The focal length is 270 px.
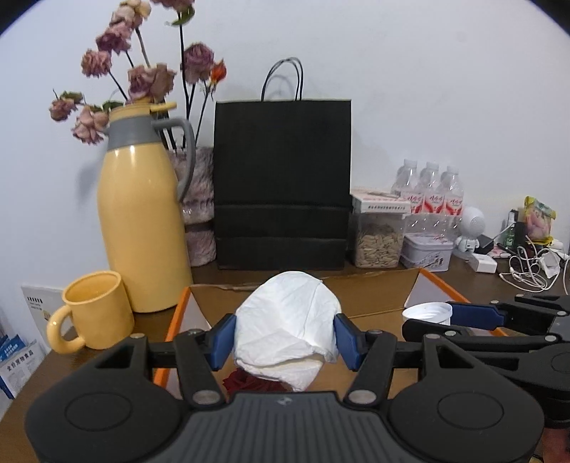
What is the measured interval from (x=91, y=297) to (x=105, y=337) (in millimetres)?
76

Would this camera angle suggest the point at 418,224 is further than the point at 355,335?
Yes

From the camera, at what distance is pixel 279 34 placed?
44.6 centimetres

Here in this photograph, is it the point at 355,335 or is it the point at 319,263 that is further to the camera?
the point at 319,263

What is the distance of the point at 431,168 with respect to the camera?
1.752 feet

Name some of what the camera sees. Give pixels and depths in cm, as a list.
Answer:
- yellow mug (94,310): 26.4 cm
- crumpled white tissue (289,321): 13.1 cm
- plain white wall (410,89): 49.6 cm
- yellow thermos jug (143,221): 32.4 cm
- black paper bag (281,182): 45.2 cm
- small tin box (426,251): 48.7 cm

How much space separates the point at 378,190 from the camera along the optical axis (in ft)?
1.953

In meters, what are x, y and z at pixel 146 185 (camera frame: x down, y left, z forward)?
(-0.097, 0.187, 0.316)

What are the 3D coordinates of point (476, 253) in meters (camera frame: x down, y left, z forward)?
(-0.008, -0.509, 0.573)

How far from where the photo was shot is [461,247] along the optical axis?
0.576m

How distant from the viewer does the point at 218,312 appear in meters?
0.328

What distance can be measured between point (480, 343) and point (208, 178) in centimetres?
47.4

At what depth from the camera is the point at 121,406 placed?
0.159ft

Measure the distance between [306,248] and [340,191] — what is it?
12.3cm

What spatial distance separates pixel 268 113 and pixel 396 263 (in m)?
0.380

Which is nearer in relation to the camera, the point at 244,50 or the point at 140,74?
the point at 140,74

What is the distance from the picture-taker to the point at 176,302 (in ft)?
1.273

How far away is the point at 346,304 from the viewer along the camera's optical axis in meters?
0.353
